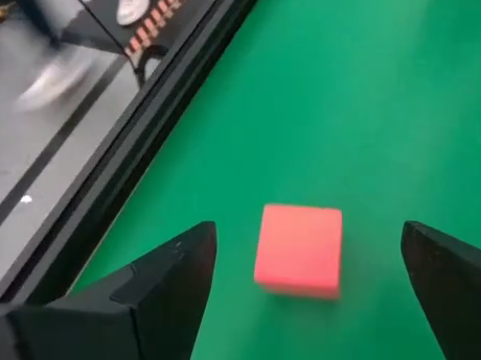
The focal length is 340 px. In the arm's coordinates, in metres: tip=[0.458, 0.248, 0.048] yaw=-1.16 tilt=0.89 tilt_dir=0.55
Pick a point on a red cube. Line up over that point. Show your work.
Red cube: at (299, 248)
Where the gripper would land: (310, 246)
Gap right in the image: about -0.003 m
Gap up in the image: about 0.000 m
Image right, in the arm's axes = (cos(yaw), sin(yaw)) = (cos(-1.16), sin(-1.16)) = (0.399, -0.917)
Image up, in the arm's axes = (-sin(yaw), cos(yaw)) = (0.917, 0.399)
Move = gap right * image right + gap up * image up = -0.003 * (0.399, -0.917) + 0.000 * (0.917, 0.399) = (-0.001, 0.003) m
New position = tip + move = (0.458, 0.248) + (-0.001, 0.003) = (0.457, 0.251) m
Distance to move = sqrt((-0.001)^2 + 0.003^2) = 0.003 m
Lined up already (within 0.02 m)? 0.003 < 0.02, so yes
